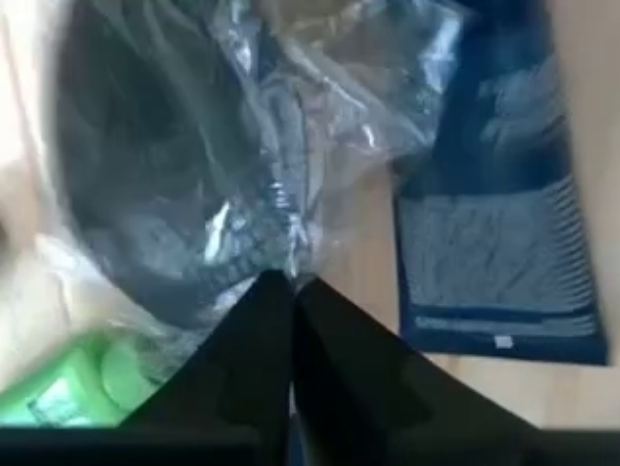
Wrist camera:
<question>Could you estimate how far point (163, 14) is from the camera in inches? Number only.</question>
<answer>5.1</answer>
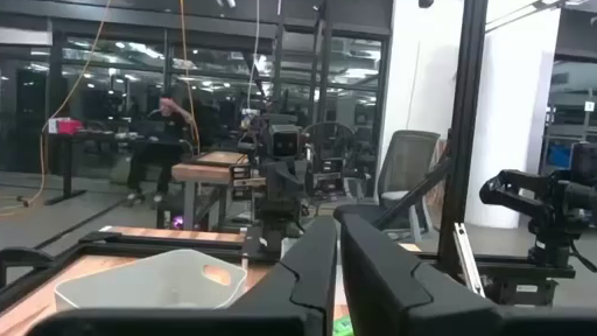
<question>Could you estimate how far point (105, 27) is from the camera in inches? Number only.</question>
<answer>171.0</answer>
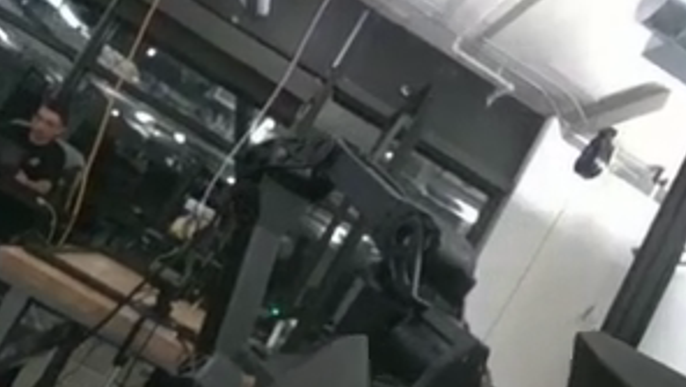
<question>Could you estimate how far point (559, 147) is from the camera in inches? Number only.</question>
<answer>196.6</answer>
